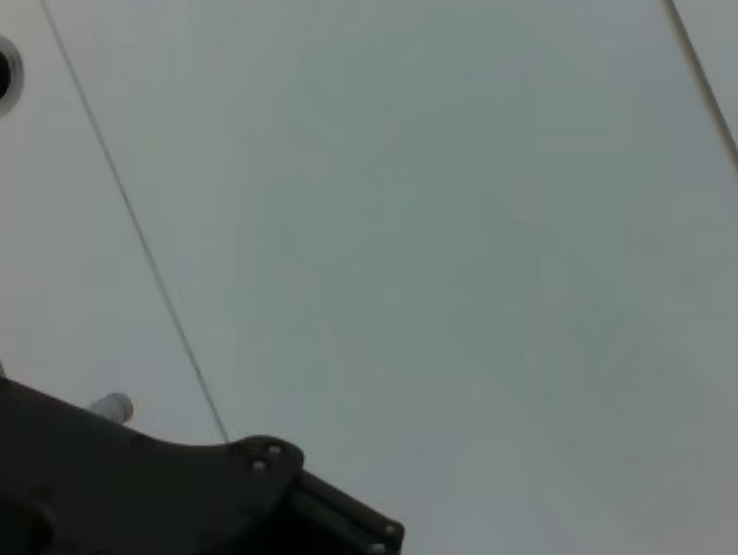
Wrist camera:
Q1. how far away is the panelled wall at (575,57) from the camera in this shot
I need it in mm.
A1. roughly 532 mm

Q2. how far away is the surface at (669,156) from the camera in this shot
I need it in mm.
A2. roughly 516 mm

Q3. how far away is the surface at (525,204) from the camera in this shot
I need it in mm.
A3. roughly 565 mm

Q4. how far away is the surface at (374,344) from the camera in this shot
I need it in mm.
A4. roughly 643 mm

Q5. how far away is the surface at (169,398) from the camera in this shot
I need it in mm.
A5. roughly 762 mm

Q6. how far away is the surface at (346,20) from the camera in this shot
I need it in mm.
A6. roughly 601 mm

